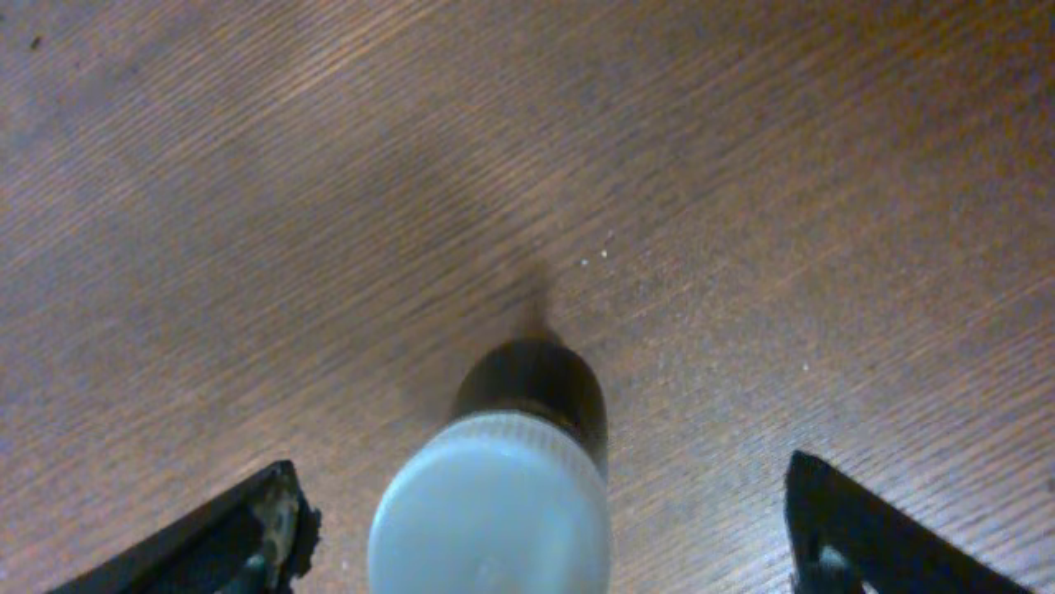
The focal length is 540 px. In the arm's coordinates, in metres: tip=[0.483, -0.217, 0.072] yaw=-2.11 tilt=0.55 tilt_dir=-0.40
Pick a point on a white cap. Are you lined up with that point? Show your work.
White cap: at (492, 510)
Spot straight below the gripper: (521, 492)
Offset right in the image ≈ -0.001 m
Offset up in the image ≈ 0.007 m, after correcting for the viewing angle (in raw pixels, the point is below the landing spot)
Image right, in the arm's axes = (cos(yaw), sin(yaw)) = (cos(-2.11), sin(-2.11)) = (-0.513, -0.858)
Image up, in the arm's axes = (-sin(yaw), cos(yaw)) = (0.858, -0.513)
Move = offset right × image right + offset up × image up = -0.001 × (-0.513, -0.858) + 0.007 × (0.858, -0.513) = (0.007, -0.003) m
Target = tip + move = (0.483, -0.217) + (0.007, -0.003) = (0.490, -0.220) m
Length of the move = √(0.007² + (-0.003)²) = 0.008 m
Lined up (within 0.02 m)? 0.008 < 0.02, so yes
